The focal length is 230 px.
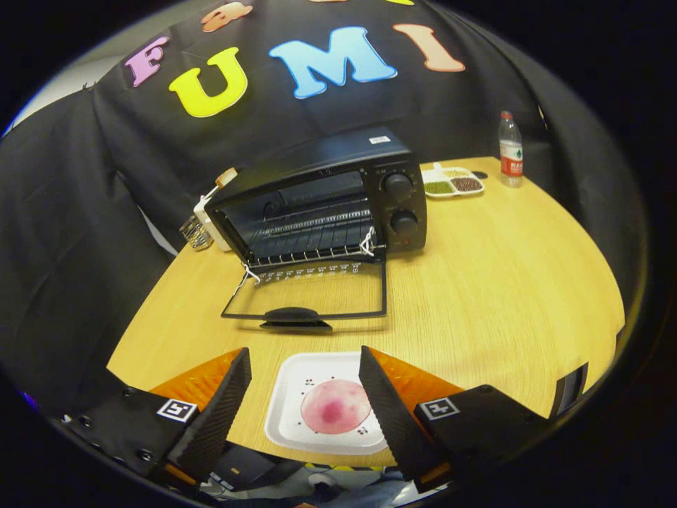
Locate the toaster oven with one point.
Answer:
[324,201]

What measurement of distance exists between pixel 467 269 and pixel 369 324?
173mm

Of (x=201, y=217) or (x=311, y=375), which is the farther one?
(x=201, y=217)

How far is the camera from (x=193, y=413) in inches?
2.03

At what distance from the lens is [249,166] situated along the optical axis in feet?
2.420

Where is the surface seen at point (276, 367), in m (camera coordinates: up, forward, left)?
(-0.176, 0.270, 0.080)

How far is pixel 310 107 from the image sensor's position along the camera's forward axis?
0.596 metres

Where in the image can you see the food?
(336, 406)

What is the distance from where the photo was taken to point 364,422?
0.176 m

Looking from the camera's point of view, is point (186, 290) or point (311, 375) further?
point (186, 290)

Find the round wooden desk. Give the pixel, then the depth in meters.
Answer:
[486,282], 0.280 meters

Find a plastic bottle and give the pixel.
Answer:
(510, 149)

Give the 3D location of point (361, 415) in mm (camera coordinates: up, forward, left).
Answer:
(-187, 179, -31)

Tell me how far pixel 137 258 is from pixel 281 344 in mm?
848

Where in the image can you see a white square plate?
(293, 406)

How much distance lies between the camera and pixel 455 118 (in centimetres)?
56.5

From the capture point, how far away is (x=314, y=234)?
1.349ft

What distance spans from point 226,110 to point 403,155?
0.715 meters

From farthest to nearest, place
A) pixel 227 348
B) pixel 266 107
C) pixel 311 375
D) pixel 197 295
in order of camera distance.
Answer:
pixel 266 107 > pixel 197 295 > pixel 227 348 > pixel 311 375

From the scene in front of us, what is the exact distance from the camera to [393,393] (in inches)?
3.32

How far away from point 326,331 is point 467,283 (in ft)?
0.706

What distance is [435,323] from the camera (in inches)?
10.36
